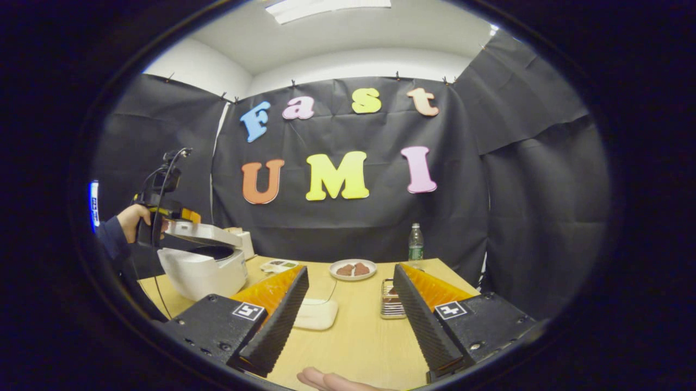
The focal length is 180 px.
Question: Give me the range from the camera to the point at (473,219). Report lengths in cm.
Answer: 87.7 cm.

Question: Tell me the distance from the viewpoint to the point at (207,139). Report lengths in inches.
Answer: 37.7 in or so.

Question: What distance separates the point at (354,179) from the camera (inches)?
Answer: 39.3 in or so.

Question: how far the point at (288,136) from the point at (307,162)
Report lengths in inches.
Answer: My estimate is 10.3 in.

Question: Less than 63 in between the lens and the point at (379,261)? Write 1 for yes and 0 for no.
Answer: 1

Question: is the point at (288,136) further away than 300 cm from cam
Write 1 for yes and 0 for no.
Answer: 0

